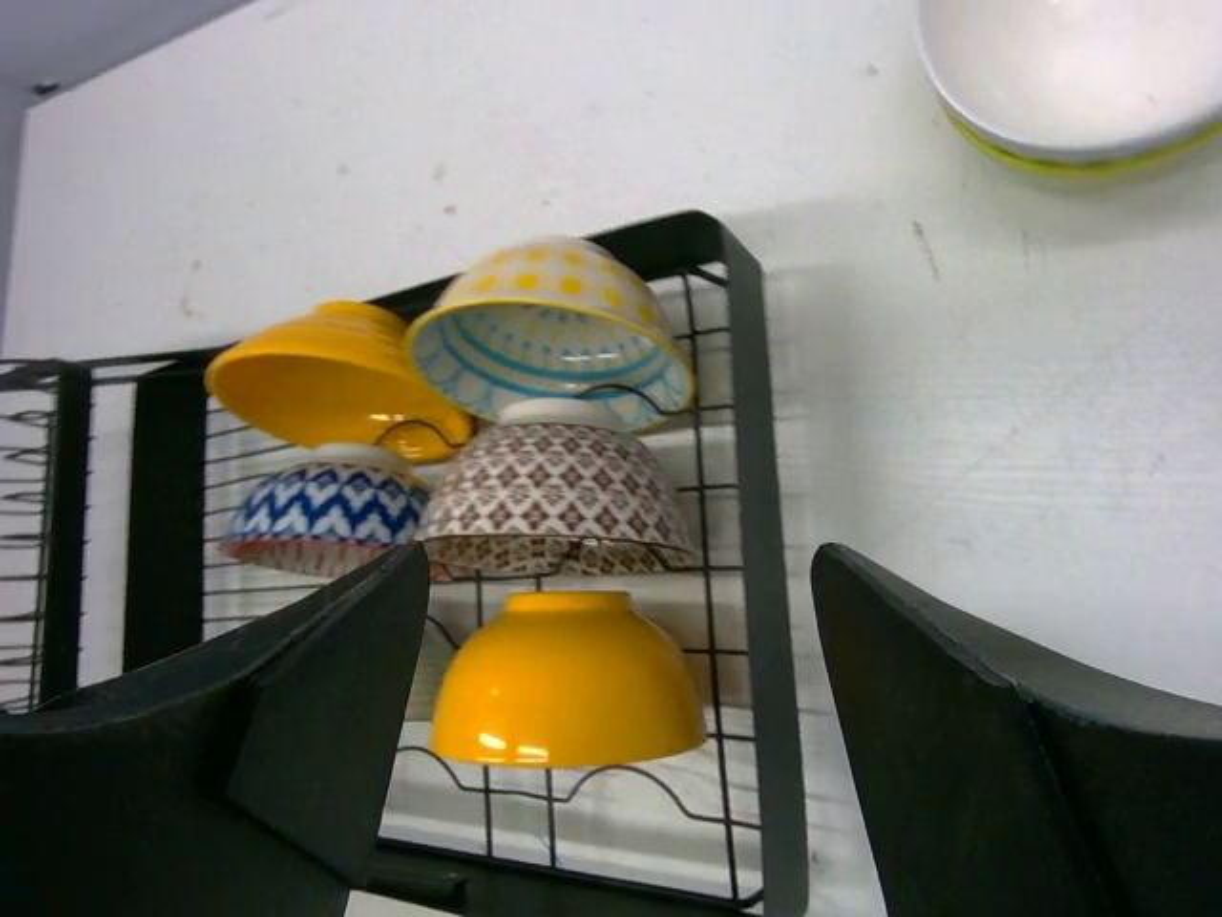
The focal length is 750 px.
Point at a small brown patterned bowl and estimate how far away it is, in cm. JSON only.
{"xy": [554, 491], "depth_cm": 26.3}
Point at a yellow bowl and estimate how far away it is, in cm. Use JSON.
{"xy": [569, 682], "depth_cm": 26.2}
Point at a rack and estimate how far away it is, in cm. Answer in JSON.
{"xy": [478, 839], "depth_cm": 39.8}
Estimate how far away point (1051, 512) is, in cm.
28.7
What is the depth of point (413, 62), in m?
0.48
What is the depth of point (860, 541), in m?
0.32
